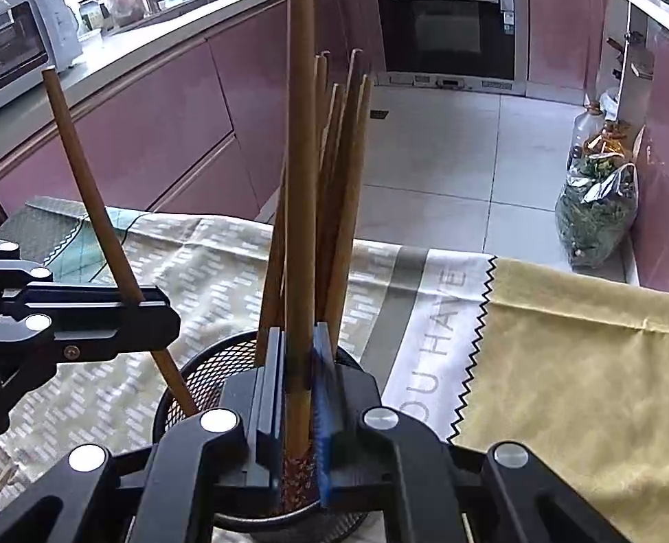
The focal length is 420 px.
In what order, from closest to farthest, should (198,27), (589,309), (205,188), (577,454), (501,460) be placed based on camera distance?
1. (501,460)
2. (577,454)
3. (589,309)
4. (198,27)
5. (205,188)

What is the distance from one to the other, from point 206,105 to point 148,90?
0.770 ft

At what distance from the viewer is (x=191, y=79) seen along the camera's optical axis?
38.88 inches

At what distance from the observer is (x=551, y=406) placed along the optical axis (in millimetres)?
227

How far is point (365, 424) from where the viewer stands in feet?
0.265

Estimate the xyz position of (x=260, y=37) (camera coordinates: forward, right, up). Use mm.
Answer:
(1246, -236, 785)

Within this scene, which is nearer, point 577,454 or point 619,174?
point 577,454

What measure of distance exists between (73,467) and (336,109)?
0.466ft

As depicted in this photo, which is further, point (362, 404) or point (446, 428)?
point (446, 428)

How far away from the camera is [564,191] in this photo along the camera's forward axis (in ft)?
3.849

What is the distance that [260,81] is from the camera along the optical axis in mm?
1296

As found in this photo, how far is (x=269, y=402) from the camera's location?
8.8cm

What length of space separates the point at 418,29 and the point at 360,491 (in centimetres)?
239.5

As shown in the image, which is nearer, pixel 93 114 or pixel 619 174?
pixel 93 114

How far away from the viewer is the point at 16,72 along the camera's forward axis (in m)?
0.662

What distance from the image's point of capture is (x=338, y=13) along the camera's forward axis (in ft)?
5.980

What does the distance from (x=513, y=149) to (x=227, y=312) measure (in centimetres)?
174.1

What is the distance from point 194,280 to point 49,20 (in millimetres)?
840

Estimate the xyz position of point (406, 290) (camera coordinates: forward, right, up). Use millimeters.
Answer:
(306, 53, -14)

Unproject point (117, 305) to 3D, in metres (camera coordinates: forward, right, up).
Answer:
(0.125, -0.070, -0.012)

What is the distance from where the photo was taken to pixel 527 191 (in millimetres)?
1502

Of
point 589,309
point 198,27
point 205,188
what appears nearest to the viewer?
point 589,309

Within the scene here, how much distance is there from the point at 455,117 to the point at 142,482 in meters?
2.149
